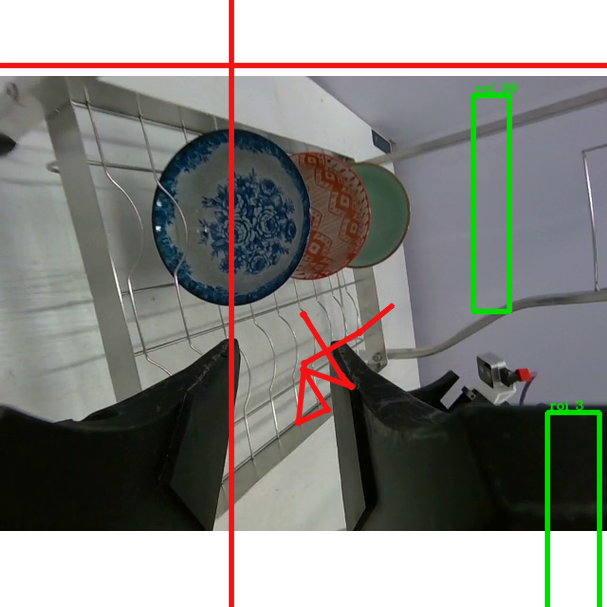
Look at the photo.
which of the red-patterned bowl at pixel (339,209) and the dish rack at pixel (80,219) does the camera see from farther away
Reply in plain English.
The red-patterned bowl is deeper.
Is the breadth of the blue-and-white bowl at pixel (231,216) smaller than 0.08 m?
no
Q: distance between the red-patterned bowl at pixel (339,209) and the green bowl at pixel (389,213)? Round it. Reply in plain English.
Best guess: 0.07 m.
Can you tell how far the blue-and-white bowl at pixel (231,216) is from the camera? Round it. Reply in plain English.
Somewhere near 0.30 m.
